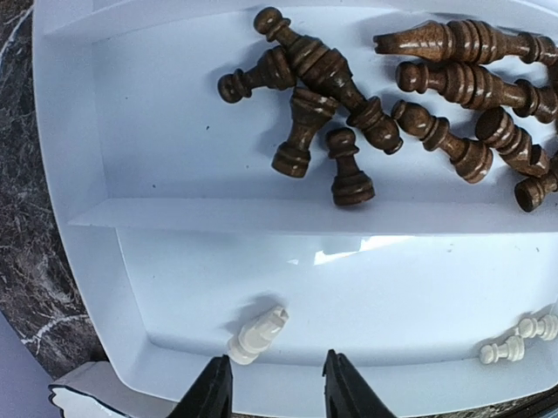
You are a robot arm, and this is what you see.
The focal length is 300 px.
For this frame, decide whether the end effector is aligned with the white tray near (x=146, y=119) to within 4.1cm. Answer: No.
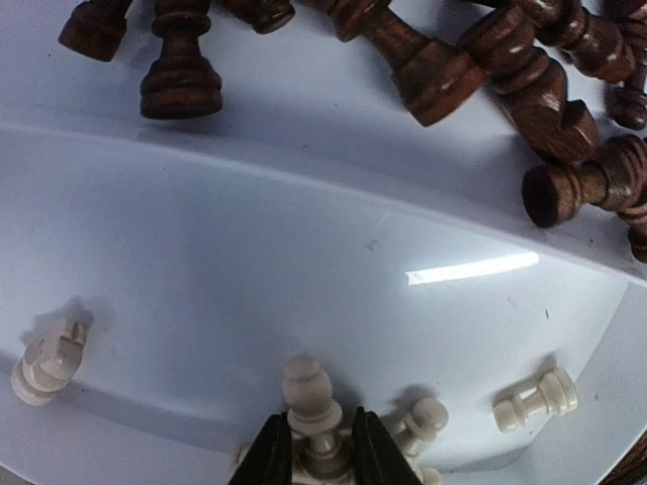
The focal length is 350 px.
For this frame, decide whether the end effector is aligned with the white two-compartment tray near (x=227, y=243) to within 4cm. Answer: No.
